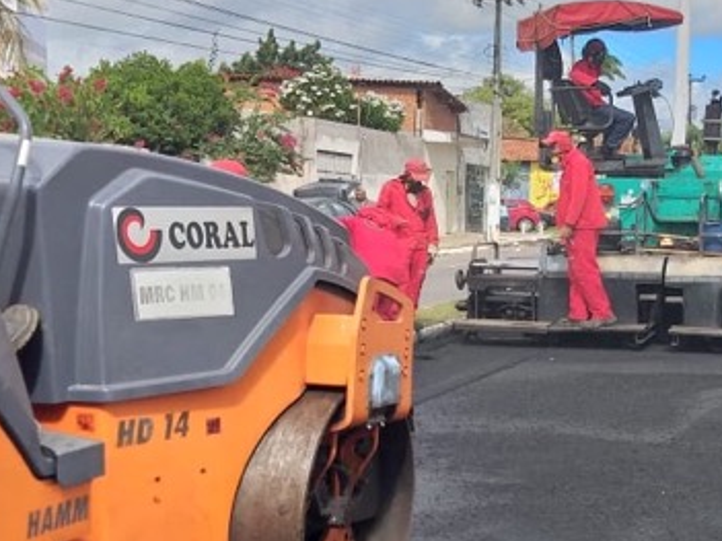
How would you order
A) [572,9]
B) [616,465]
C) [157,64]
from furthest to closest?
1. [157,64]
2. [572,9]
3. [616,465]

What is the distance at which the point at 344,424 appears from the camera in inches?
157

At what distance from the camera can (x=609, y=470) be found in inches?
267

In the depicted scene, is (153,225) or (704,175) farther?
(704,175)

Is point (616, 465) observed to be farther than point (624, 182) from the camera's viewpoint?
No

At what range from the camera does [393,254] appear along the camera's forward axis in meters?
10.4

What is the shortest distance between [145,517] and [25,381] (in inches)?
19.0

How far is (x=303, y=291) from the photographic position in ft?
12.8

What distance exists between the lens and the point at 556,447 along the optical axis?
7.38 meters

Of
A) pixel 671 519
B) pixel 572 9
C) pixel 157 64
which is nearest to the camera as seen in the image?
pixel 671 519

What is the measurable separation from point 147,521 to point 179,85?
68.5ft

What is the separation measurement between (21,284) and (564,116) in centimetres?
1084

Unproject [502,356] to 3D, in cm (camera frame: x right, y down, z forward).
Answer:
(125, 76, 1131)

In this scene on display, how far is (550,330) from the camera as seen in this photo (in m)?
11.7

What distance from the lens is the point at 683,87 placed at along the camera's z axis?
1916 centimetres

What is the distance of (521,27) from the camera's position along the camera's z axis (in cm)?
1318

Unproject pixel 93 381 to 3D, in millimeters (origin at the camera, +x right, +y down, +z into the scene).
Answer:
(-619, 264, 3120)

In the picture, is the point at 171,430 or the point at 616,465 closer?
the point at 171,430

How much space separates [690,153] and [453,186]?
31.2 metres

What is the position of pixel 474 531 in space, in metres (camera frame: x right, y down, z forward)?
(0.50, 1.16, 5.66)

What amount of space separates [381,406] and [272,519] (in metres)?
0.71

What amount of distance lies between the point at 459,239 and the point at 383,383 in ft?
119

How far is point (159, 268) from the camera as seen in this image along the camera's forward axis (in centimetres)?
332
